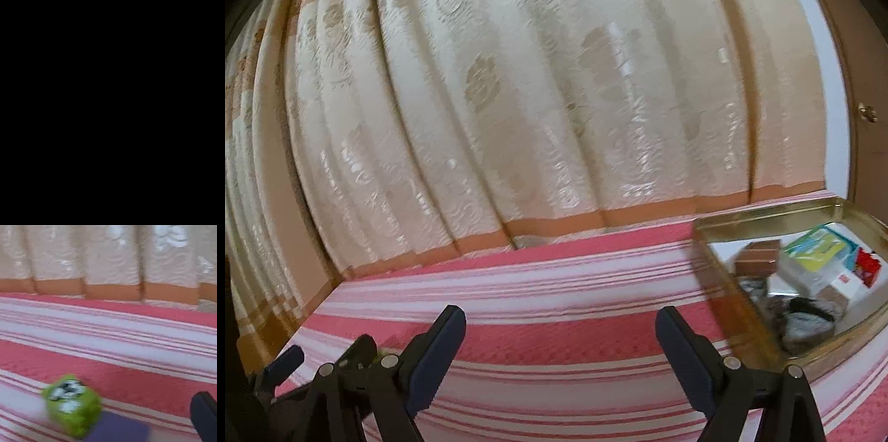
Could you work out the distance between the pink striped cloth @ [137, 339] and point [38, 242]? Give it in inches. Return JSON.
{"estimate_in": 9.1}

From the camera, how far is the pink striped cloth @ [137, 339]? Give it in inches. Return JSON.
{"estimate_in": 11.9}

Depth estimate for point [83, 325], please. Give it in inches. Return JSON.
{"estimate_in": 13.0}

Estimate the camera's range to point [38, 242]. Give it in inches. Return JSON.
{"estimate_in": 14.5}

